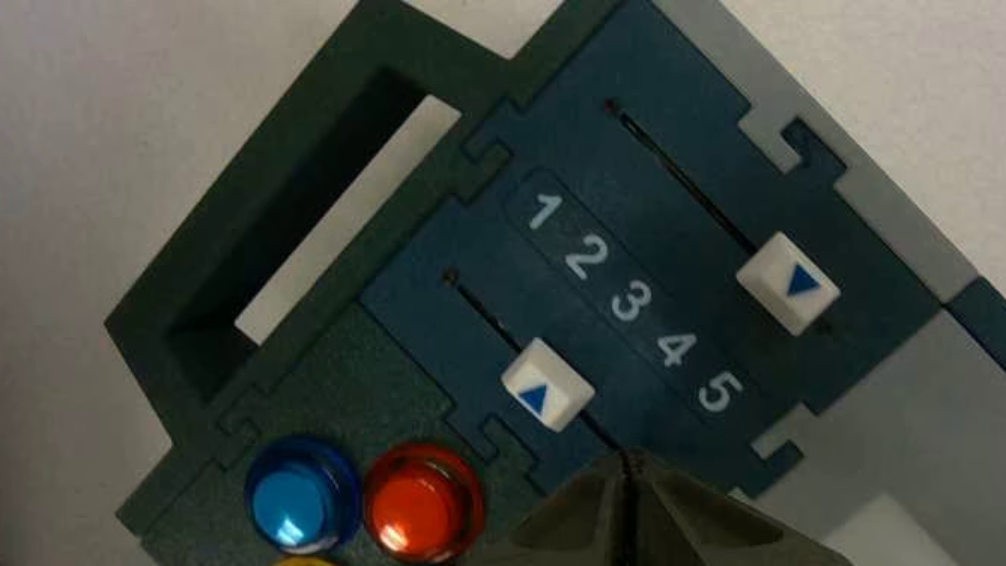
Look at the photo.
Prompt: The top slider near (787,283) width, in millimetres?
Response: 19

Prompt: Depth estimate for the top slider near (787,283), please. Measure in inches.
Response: 5.2

